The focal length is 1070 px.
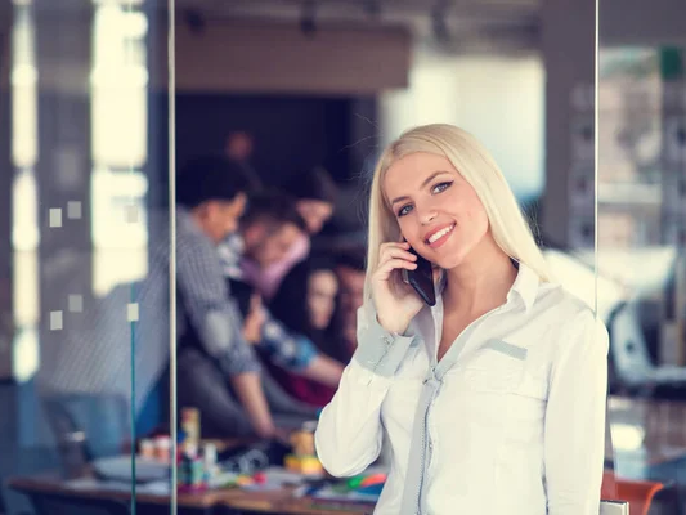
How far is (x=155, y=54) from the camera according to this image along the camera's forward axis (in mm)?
8037

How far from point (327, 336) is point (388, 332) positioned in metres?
3.82

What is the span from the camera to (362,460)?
2346 mm

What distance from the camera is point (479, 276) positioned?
7.49 feet

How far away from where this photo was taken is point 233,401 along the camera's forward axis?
5307 millimetres

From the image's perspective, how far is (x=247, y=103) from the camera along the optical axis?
8636 mm

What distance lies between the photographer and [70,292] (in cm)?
359

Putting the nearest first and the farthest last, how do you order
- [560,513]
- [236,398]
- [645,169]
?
[560,513], [236,398], [645,169]

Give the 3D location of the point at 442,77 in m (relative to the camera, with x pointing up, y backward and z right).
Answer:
(1.40, -8.34, 0.77)

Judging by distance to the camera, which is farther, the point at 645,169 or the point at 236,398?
the point at 645,169

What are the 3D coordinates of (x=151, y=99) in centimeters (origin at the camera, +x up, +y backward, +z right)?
(116, -790, -141)

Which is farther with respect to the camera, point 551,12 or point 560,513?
point 551,12

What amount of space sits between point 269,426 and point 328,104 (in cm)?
379

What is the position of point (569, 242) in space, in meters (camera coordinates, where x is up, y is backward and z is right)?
(0.11, -7.64, 1.61)

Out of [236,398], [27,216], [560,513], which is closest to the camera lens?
[560,513]

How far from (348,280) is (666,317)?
7.95ft

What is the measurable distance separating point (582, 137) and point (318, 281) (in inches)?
106

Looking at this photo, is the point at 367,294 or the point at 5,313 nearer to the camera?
the point at 367,294

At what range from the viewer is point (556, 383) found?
211 centimetres

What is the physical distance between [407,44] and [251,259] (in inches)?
111

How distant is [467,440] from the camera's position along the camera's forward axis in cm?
214

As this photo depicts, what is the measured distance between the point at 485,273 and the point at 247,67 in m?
6.42

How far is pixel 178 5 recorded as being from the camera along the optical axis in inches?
317
